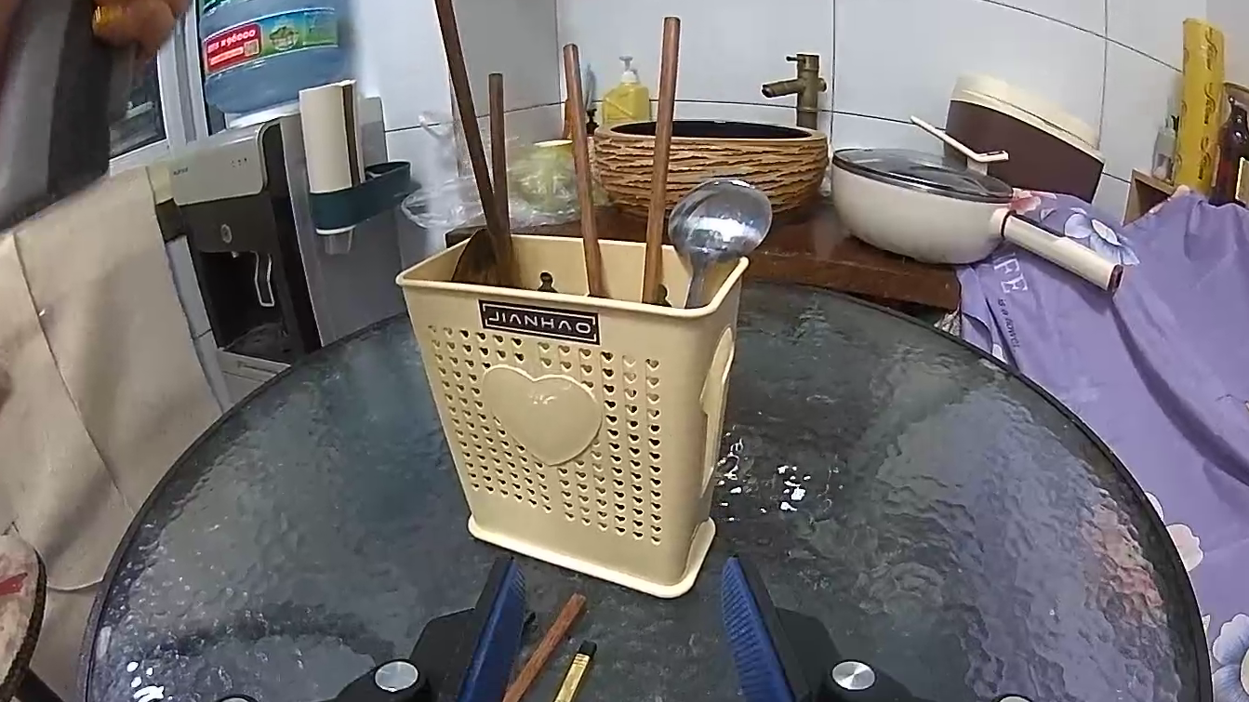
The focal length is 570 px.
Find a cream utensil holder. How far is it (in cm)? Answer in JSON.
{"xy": [582, 412], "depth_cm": 23.3}
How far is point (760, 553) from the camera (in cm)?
30.5
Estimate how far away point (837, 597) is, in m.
0.27
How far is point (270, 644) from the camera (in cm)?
25.0
